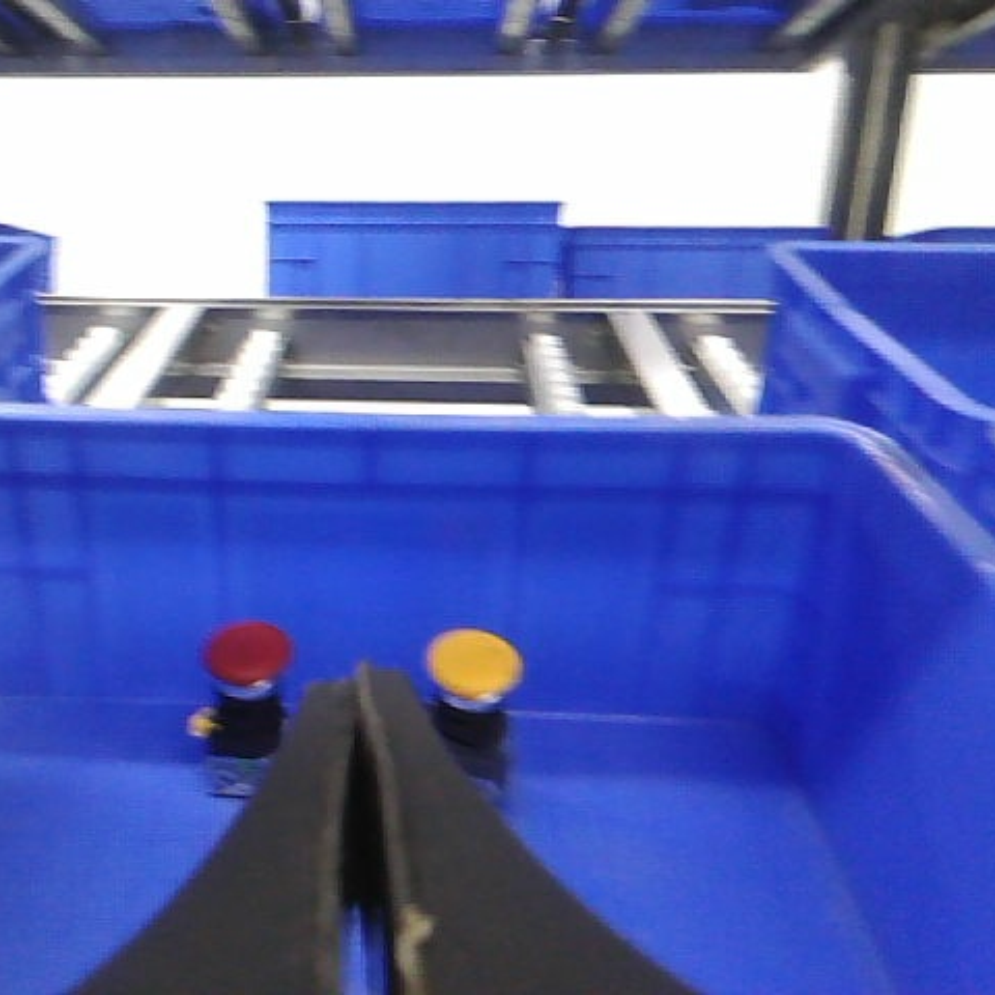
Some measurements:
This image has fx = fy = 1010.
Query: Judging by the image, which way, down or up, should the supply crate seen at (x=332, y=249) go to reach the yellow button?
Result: down
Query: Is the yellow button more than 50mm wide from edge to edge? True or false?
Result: false
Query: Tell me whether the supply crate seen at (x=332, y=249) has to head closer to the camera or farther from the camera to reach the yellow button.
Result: closer
